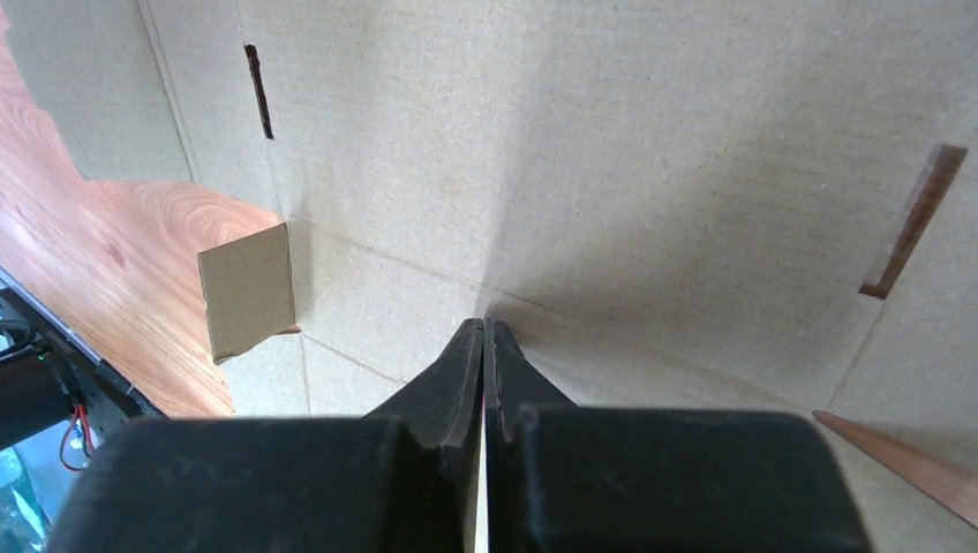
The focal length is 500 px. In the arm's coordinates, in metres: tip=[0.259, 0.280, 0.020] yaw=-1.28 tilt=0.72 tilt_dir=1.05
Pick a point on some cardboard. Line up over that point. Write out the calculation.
Cardboard: at (646, 173)
Where the gripper would land: (472, 327)
Offset right in the image ≈ 0.049 m
Offset up in the image ≈ 0.052 m
Image right, in the arm's axes = (cos(yaw), sin(yaw)) = (cos(-1.28), sin(-1.28)) = (0.287, -0.958)
Image up, in the arm's axes = (-sin(yaw), cos(yaw)) = (0.958, 0.287)
Move = offset right · image right + offset up · image up = 0.049 · (0.287, -0.958) + 0.052 · (0.958, 0.287) = (0.064, -0.032) m
Target = tip + move = (0.259, 0.280) + (0.064, -0.032) = (0.323, 0.248) m
Length of the move = √(0.064² + (-0.032)²) = 0.072 m
Already lined up (within 0.02 m)? 0.072 ≥ 0.02, so no
